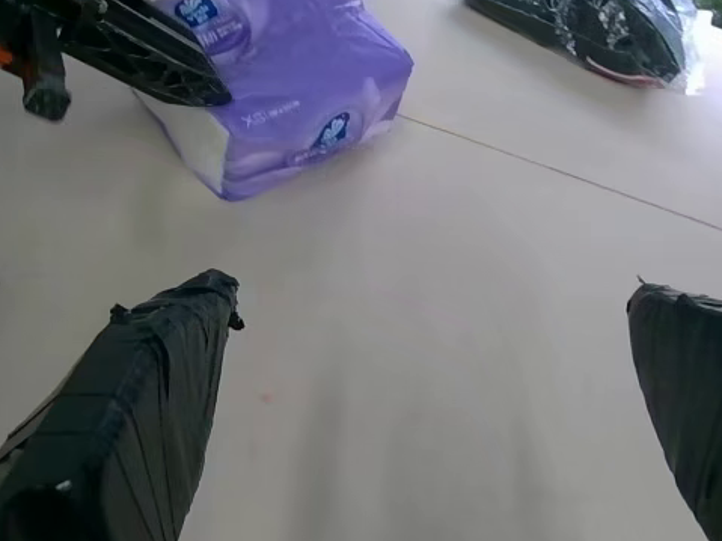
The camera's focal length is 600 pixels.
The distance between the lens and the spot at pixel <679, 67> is 17 in.
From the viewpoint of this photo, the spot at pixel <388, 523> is 8 in away.
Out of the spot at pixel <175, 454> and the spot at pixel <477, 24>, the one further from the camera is the spot at pixel <477, 24>.
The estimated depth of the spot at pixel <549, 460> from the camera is 9 in.
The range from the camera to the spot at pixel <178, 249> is 10 in.
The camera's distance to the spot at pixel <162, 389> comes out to 3 in.
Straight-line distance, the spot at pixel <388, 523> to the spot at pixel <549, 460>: 3 in.
